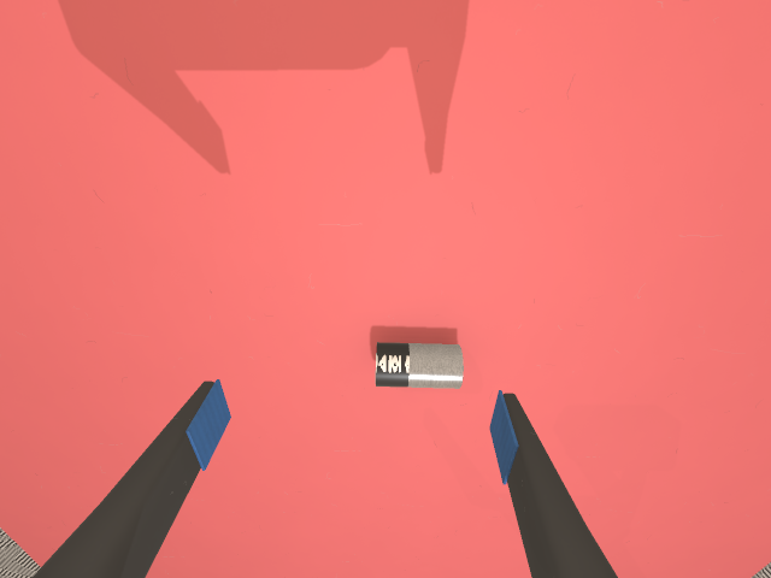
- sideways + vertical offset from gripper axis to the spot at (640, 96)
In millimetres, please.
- Right 113 mm and up 76 mm.
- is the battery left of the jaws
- No.
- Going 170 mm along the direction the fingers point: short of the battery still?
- No.
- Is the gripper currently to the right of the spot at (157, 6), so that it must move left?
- Yes.
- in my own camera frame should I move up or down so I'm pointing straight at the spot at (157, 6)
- Up.
